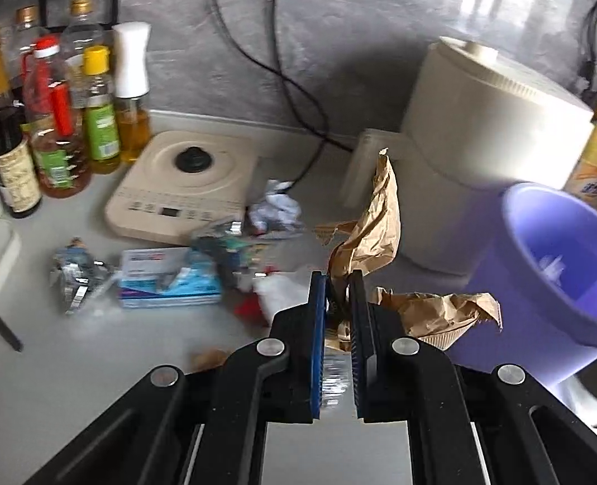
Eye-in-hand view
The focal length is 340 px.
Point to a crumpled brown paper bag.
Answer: (379, 223)
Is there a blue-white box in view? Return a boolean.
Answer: true
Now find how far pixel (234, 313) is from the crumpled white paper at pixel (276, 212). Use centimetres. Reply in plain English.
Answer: Straight-line distance, the crumpled white paper at pixel (276, 212) to pixel (234, 313): 12.4 cm.
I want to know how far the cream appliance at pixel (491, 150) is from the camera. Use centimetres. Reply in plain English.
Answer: The picture puts the cream appliance at pixel (491, 150) at a depth of 28.4 cm.
